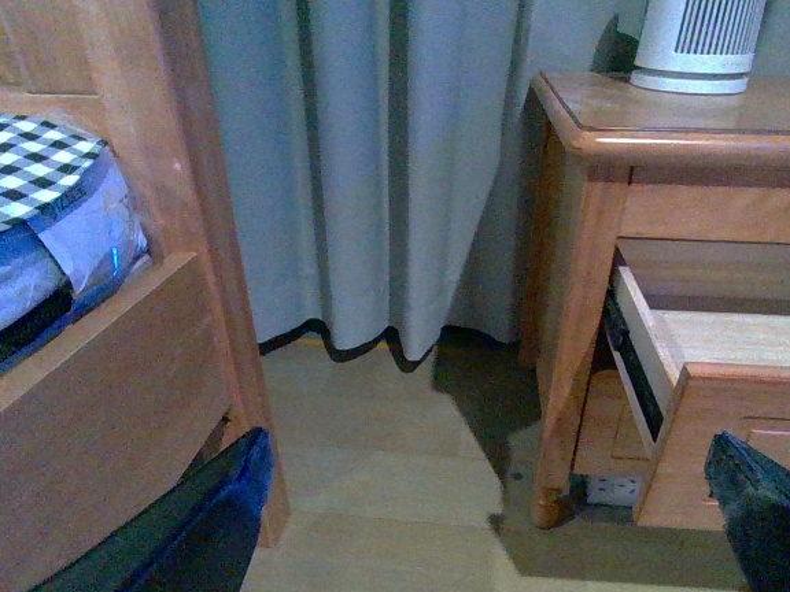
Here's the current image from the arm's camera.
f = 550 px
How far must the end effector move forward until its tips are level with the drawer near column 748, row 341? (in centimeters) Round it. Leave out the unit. 32
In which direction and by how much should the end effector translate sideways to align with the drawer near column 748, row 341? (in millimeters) right by 255
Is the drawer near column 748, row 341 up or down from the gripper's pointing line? down
